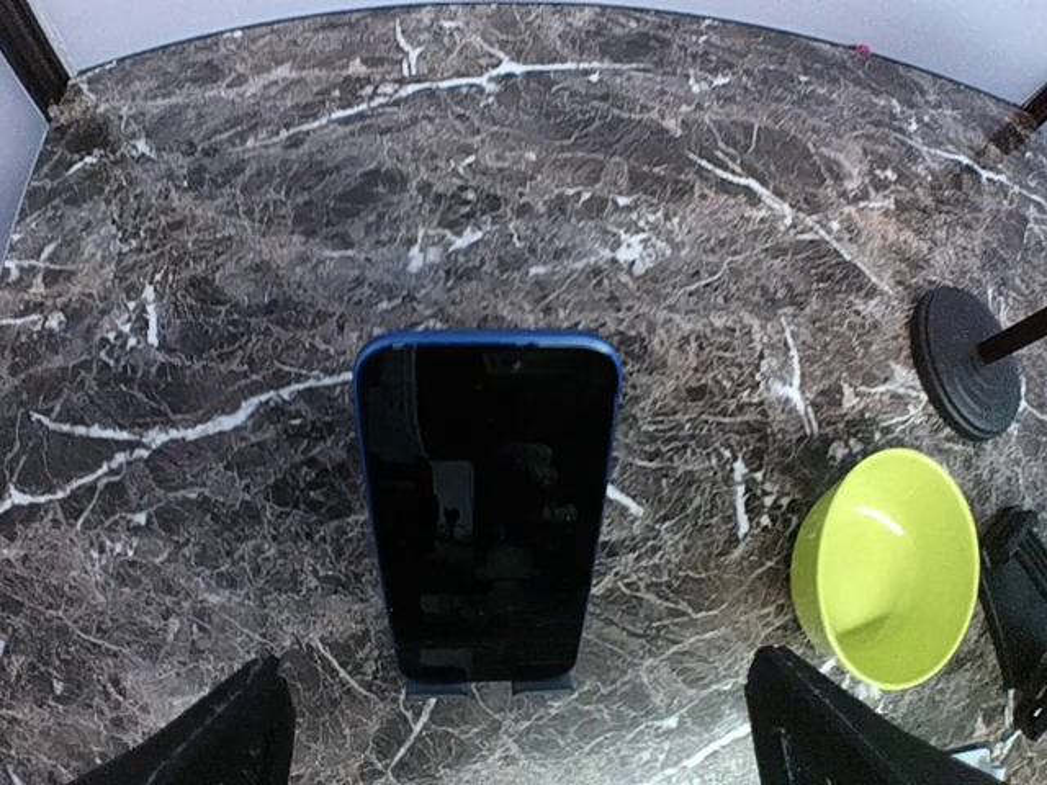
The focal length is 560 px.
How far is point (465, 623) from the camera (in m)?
0.189
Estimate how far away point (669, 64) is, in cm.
35.9
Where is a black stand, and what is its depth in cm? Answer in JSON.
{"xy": [961, 347], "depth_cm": 28.8}
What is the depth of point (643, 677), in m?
0.228
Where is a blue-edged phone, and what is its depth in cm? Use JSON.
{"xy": [488, 426], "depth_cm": 15.2}
